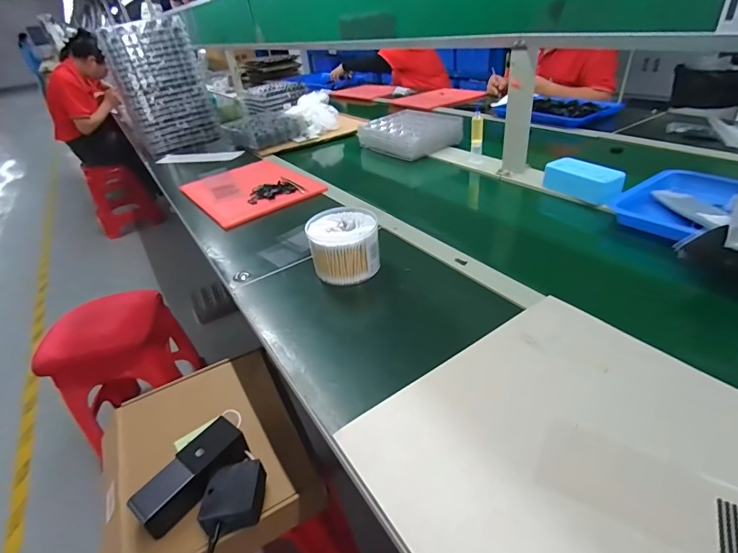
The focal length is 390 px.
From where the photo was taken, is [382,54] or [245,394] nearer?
[245,394]

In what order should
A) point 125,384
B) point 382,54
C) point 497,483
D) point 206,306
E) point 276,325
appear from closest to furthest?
point 497,483, point 276,325, point 125,384, point 206,306, point 382,54

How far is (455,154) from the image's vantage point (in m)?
1.03

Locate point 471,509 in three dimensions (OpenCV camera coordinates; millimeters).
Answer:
(87, 199, 332)

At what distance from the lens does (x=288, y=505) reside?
534mm

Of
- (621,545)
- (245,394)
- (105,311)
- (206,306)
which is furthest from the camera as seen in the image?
(206,306)

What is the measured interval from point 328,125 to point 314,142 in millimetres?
94

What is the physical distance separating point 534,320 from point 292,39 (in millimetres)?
1700

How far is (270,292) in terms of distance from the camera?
2.090 feet

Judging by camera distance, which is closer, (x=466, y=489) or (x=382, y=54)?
(x=466, y=489)

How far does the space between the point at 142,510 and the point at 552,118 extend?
1.31 m

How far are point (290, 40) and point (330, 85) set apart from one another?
625 millimetres

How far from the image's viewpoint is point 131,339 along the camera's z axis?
1.04 metres

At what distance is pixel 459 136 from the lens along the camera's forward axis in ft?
3.53

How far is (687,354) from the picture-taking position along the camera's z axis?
615 mm

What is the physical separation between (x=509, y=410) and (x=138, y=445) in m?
0.60

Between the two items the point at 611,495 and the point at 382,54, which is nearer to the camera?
the point at 611,495

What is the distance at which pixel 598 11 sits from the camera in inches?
24.52

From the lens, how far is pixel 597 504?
31.1 cm

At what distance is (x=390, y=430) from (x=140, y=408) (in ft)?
1.69

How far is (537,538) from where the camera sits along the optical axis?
0.30 metres

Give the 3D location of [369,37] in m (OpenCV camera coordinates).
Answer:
(0.001, -0.713, 1.159)

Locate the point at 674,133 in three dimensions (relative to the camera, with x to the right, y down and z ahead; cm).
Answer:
(76.5, -35.7, 97.1)
